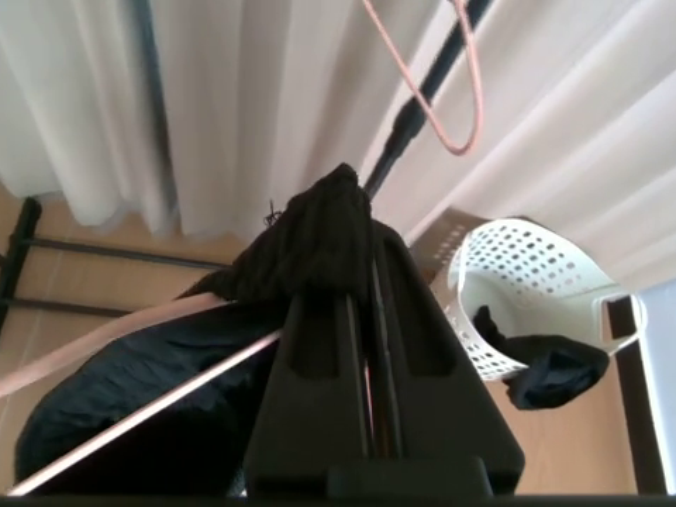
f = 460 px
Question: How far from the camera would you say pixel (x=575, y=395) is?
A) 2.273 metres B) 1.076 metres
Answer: B

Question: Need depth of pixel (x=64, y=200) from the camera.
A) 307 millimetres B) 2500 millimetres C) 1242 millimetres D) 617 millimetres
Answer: C

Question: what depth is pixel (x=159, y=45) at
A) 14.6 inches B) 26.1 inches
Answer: B

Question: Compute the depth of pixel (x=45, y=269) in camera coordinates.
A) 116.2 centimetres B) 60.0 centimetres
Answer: A

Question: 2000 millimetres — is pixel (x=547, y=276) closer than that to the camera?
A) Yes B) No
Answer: A

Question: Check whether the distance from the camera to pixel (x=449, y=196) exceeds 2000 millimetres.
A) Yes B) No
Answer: B

